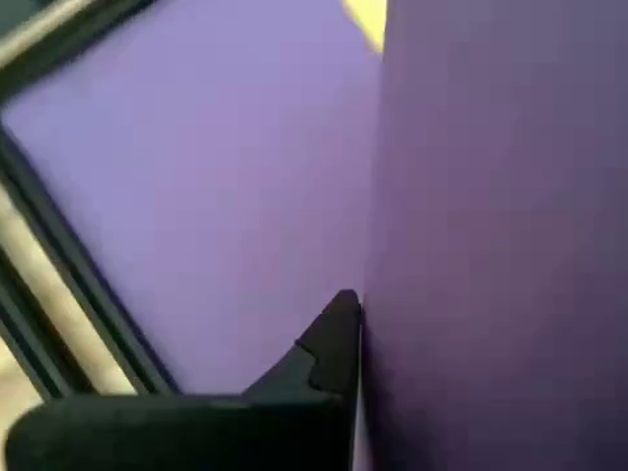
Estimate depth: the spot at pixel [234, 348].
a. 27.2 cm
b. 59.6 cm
a
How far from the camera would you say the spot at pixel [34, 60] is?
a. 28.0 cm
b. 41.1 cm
a
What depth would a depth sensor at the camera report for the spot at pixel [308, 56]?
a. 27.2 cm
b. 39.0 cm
a
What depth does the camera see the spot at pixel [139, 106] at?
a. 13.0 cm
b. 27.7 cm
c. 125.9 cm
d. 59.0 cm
b
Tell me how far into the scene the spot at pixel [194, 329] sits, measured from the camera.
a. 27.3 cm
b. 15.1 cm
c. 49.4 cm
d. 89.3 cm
a
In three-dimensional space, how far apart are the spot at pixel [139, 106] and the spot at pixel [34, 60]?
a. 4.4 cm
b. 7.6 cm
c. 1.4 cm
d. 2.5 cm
b
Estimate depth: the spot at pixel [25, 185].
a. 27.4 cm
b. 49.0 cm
a
